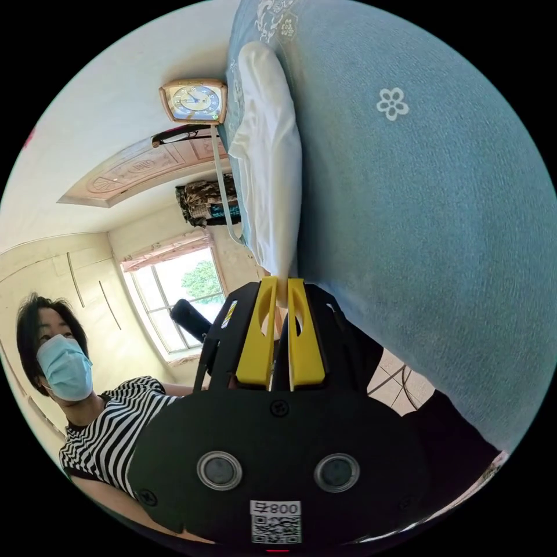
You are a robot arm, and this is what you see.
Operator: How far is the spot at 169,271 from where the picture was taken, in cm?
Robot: 314.4 centimetres
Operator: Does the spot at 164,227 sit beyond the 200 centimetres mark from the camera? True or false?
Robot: true
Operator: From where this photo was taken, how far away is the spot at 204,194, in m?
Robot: 1.993 metres
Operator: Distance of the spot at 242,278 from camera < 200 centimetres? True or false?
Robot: false
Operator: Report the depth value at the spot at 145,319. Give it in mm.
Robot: 3258 millimetres
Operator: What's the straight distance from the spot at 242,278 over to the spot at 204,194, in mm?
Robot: 1987 millimetres
